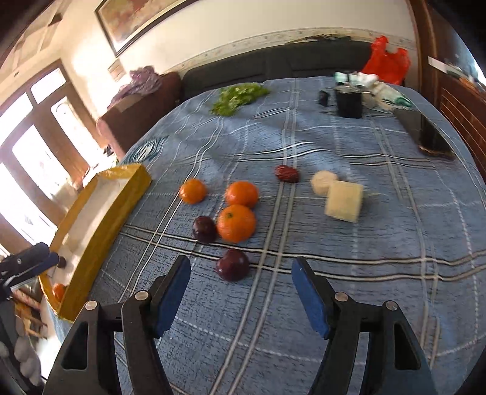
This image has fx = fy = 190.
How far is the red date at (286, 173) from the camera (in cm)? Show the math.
Actual span ≈ 3.0 cm
Opposite edges: (274, 172), (299, 175)
Span in the image = sqrt((299 - 274)^2 + (175 - 172)^2) = 25 px
Distance from the camera = focal length * actual span / span in the image = 190 * 3.0 / 25 = 22.8 cm
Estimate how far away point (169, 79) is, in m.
1.373
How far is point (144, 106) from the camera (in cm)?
121.7
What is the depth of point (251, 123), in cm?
30.6
